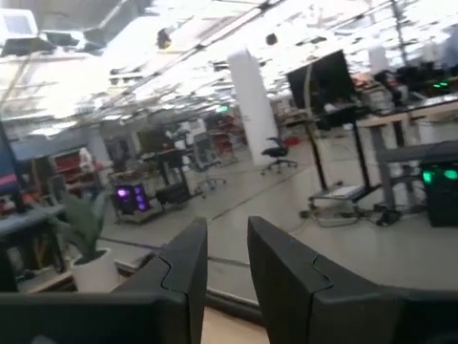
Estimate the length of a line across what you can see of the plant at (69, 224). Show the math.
Physical span: about 11.7 cm
Edges: (51, 222), (102, 228)
Apparent span = sqrt((102 - 51)^2 + (228 - 222)^2) = 51 px
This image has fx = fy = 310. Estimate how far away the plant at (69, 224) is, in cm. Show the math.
Distance = focal length * physical span / apparent span = 310 * 11.7 / 51 = 71.1 cm
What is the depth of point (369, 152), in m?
3.268
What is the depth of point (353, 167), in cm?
390.2
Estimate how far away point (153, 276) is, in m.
0.064
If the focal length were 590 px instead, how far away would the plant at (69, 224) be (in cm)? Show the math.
Distance = focal length * physical span / apparent span = 590 * 11.7 / 51 = 135.4 cm
